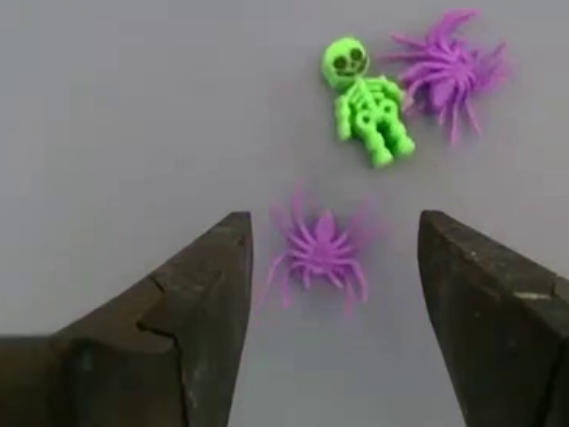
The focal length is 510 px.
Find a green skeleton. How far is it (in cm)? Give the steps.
Pixel: (368, 104)
Endpoints: (352, 38), (383, 164)
Apparent size = √((383 - 352)² + (164 - 38)²) = 130 px
Actual size ≈ 3.4 cm
Distance = focal length · actual size / apparent size = 510 · 3.4 / 130 = 13.3 cm
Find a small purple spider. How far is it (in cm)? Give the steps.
Pixel: (455, 72)
Endpoints: (434, 26), (478, 131)
Apparent size = √((478 - 434)² + (131 - 26)²) = 114 px
Actual size ≈ 3.1 cm
Distance = focal length · actual size / apparent size = 510 · 3.1 / 114 = 13.9 cm
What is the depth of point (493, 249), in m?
0.084
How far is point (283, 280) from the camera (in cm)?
13.5
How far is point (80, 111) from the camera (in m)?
0.142
